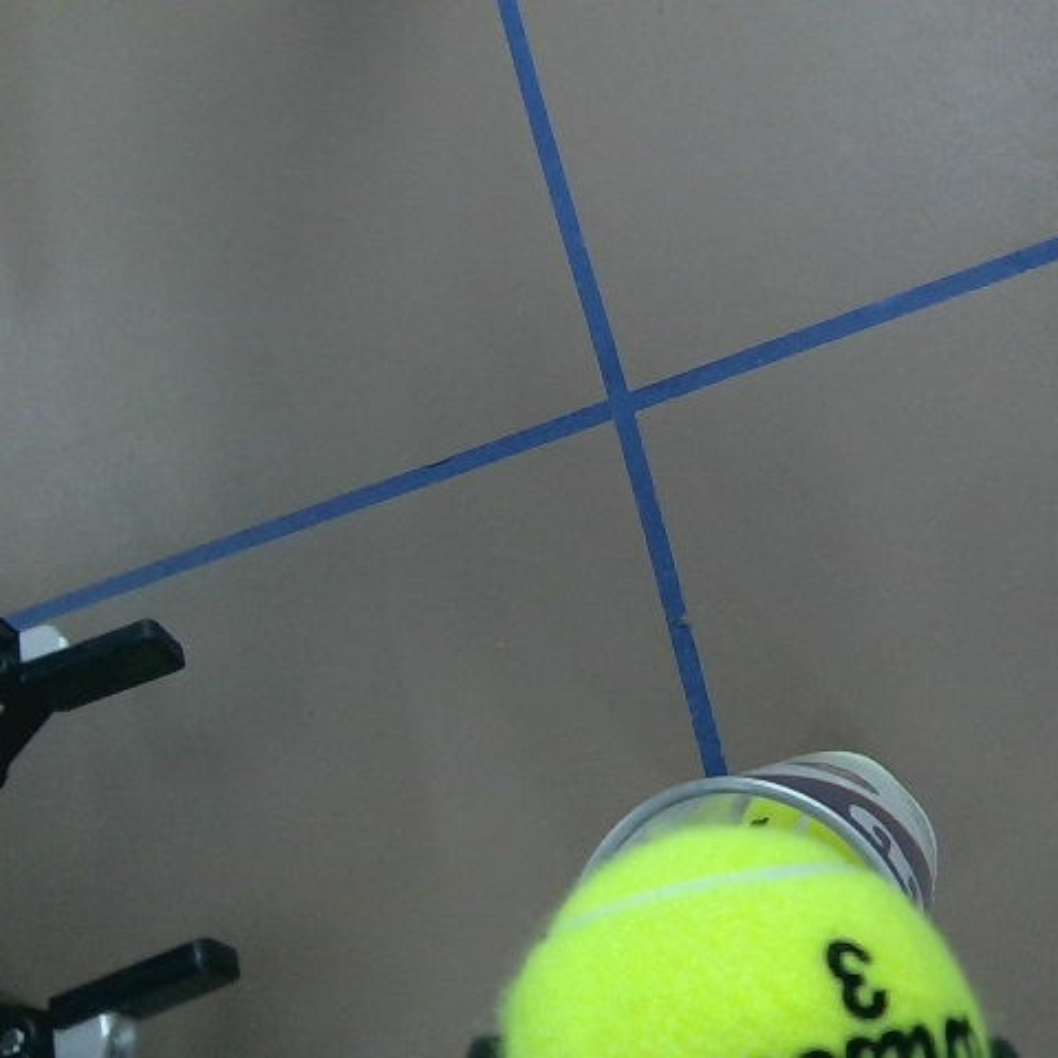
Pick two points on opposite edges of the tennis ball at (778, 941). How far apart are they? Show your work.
Actual span ≈ 5.0 cm
Edge pixels: (543, 941), (942, 941)
Span in the image = 942 − 543 = 399 px
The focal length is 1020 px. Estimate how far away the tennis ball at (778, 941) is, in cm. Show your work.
Distance = focal length × actual span ÷ span in the image = 1020 × 5.0 ÷ 399 = 12.8 cm
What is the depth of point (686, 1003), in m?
0.11
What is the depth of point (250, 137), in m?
0.56
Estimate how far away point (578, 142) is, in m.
0.50
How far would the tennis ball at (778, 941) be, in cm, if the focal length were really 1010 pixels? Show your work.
Distance = focal length × actual span ÷ span in the image = 1010 × 5.0 ÷ 399 = 12.7 cm
